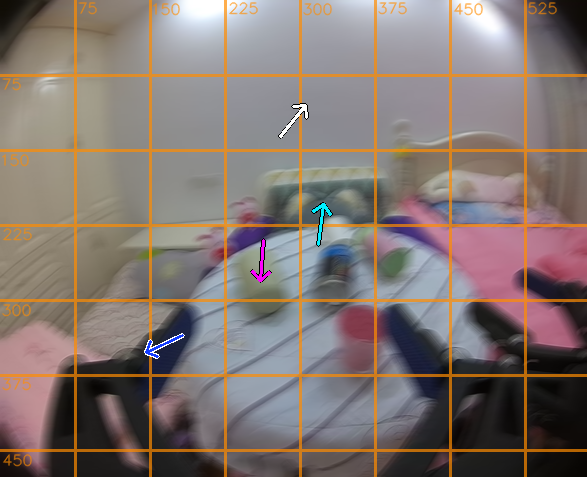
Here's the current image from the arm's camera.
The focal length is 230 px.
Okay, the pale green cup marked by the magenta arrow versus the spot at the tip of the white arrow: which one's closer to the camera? Closer: the pale green cup marked by the magenta arrow
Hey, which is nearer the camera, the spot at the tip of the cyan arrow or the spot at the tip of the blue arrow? The spot at the tip of the blue arrow is nearer.
